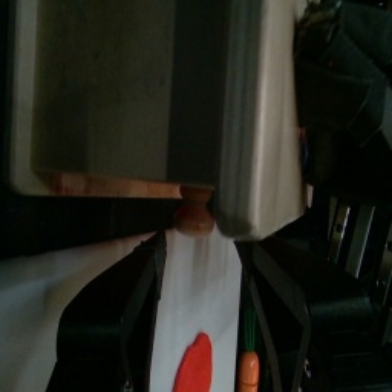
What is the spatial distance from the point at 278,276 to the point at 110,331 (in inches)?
2.39

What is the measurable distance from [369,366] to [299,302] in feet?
0.070

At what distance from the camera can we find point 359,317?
2.86 inches

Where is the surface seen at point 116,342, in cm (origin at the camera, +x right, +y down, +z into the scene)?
(-2.3, 3.1, 6.9)

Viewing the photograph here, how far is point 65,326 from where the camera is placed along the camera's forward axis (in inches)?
2.76

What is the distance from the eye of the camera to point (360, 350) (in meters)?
0.070

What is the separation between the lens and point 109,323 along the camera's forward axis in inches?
2.77

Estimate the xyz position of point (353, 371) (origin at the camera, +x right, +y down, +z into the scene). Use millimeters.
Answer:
(43, 36, 66)

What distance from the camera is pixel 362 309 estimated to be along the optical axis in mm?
73

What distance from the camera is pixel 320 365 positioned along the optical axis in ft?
0.224

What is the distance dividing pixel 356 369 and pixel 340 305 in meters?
0.013

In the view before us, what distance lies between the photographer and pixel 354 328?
2.86 inches

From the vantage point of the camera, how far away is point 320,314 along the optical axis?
72mm

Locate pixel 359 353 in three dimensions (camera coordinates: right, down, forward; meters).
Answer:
(0.047, 0.034, 0.069)

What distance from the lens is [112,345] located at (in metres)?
0.069
